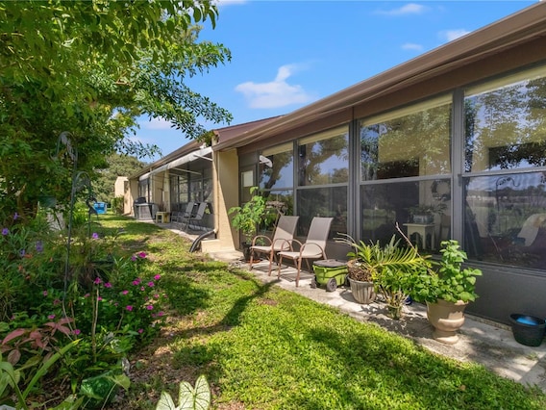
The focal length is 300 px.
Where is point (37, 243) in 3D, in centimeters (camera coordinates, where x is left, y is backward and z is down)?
(228, -302, 37)

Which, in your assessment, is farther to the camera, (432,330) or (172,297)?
(172,297)

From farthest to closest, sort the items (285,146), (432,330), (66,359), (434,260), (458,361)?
1. (285,146)
2. (434,260)
3. (432,330)
4. (458,361)
5. (66,359)

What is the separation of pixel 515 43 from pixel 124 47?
3103 millimetres

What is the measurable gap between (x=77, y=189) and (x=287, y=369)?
7.49ft

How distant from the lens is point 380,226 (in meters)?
4.10

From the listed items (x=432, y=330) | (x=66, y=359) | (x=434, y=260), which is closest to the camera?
(x=66, y=359)

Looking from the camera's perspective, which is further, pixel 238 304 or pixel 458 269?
pixel 238 304

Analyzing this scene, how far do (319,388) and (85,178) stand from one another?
95.9 inches

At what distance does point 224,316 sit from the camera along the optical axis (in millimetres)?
3269

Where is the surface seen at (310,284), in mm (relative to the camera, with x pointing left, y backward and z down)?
(-557, -4454, 1181)

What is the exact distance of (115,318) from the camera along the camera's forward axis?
2.59 m

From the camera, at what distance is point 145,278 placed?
3.13 metres

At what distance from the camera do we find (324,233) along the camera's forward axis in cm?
468

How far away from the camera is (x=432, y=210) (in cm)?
348

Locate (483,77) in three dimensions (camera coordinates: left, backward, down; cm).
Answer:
(-216, -300, -131)

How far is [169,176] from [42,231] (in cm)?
1221

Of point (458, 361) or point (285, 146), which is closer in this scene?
point (458, 361)

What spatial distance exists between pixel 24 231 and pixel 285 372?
10.4ft

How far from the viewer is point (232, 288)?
426 centimetres

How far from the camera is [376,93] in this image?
3597 mm

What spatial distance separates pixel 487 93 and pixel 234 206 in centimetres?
574

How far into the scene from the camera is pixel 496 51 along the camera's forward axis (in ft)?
8.81
